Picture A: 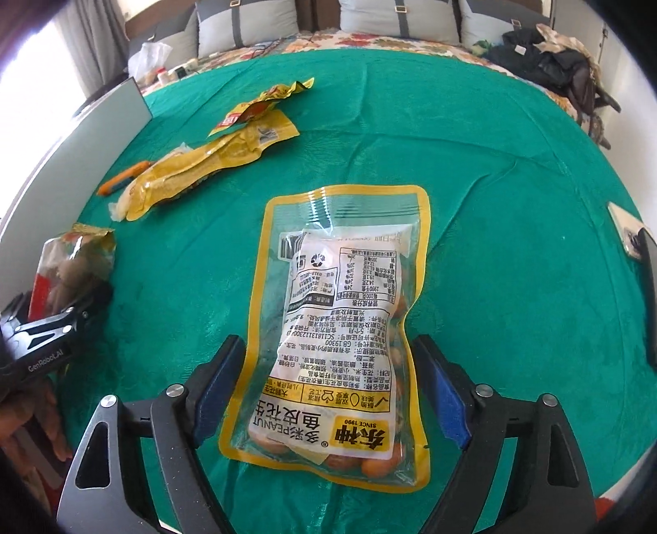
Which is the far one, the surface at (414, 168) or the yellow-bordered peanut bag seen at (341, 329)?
surface at (414, 168)
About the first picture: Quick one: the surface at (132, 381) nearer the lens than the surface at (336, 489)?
Nope
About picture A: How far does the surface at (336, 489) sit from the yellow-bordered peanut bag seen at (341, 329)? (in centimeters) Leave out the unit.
8.1
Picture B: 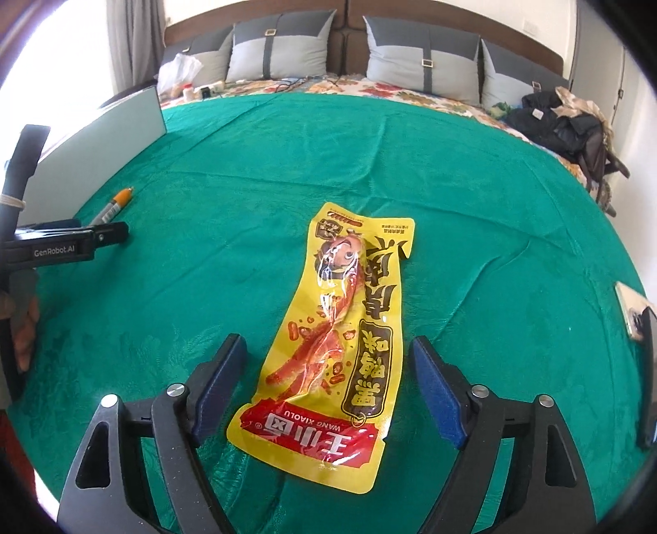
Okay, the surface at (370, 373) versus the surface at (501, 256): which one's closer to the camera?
surface at (370, 373)
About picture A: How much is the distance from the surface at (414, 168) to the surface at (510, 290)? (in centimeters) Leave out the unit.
11.2
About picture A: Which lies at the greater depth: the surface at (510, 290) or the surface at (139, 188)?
surface at (139, 188)
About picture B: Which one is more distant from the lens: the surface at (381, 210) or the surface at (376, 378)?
surface at (381, 210)
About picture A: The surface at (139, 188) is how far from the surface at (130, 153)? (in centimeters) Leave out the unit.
18.3
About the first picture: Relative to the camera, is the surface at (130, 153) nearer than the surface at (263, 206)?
Nope
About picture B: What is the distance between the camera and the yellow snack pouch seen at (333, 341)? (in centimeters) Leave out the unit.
11.3
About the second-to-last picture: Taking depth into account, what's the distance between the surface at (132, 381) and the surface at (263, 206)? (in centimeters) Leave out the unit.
15.2
